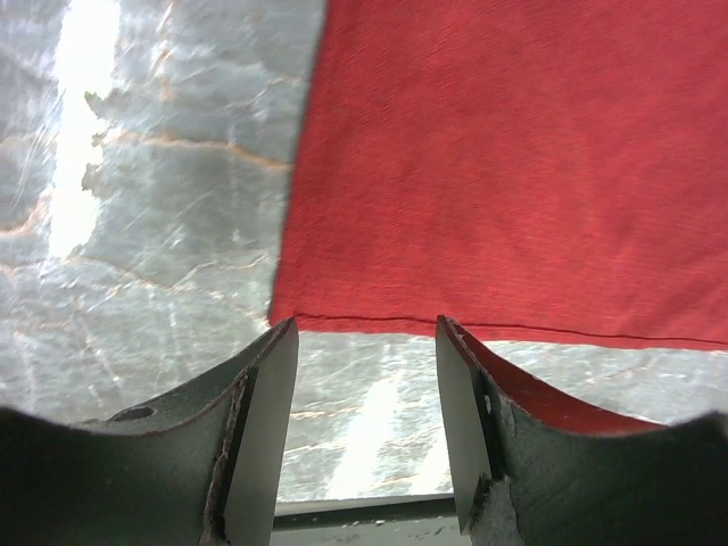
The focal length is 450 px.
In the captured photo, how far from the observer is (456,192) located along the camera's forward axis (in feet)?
0.640

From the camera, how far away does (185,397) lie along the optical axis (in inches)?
3.29

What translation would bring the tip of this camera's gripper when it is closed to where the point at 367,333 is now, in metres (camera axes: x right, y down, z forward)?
(0.001, 0.010, 0.065)

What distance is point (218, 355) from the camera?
19.2cm

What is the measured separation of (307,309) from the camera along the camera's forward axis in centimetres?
19.7

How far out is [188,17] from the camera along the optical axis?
0.444ft

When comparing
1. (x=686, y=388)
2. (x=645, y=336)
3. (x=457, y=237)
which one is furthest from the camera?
(x=686, y=388)

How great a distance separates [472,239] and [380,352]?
2.79 inches

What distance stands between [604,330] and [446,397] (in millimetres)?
189

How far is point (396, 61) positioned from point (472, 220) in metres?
0.077

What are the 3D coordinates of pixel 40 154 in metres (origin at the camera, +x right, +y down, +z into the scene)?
(-0.104, -0.038, 0.138)

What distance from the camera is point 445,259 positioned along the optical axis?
0.209 m

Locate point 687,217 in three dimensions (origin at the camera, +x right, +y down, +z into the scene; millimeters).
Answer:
(184, -33, 255)

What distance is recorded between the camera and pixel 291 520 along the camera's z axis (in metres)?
0.261

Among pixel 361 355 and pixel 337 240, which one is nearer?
pixel 337 240

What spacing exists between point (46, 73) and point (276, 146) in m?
0.070

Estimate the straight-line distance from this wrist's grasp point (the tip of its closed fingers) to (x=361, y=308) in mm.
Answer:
57

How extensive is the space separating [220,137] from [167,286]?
0.199ft

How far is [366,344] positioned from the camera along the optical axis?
8.54 inches

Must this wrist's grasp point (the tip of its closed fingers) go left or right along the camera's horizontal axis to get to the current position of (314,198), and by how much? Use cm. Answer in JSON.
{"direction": "left", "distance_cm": 2.0}

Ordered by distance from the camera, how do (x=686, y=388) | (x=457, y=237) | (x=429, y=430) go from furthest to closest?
(x=686, y=388), (x=429, y=430), (x=457, y=237)

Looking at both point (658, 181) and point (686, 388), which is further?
point (686, 388)

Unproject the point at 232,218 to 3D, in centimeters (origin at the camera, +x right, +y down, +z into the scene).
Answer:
(-5.2, -2.1, 16.8)

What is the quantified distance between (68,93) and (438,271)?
0.510ft

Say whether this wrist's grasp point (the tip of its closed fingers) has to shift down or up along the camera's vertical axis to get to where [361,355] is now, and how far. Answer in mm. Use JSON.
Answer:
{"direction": "down", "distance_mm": 21}

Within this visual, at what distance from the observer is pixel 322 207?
17.7cm
